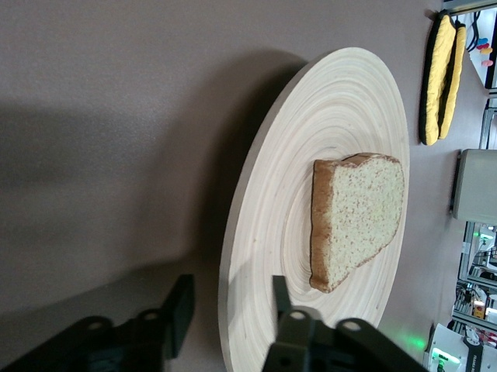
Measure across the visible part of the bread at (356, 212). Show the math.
Physical span ≈ 11.2 cm
Opposite edges: (355, 268), (358, 153)
Span in pixels = √((358 - 355)² + (268 - 153)²) = 115 px
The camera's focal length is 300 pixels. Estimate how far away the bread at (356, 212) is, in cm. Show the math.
Distance = focal length × physical span / span in pixels = 300 × 11.2 / 115 = 29.2 cm
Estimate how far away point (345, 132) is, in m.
0.272
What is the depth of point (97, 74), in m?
0.131
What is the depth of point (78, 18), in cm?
12.3
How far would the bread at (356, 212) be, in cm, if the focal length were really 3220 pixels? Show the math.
Distance = focal length × physical span / span in pixels = 3220 × 11.2 / 115 = 313.6 cm
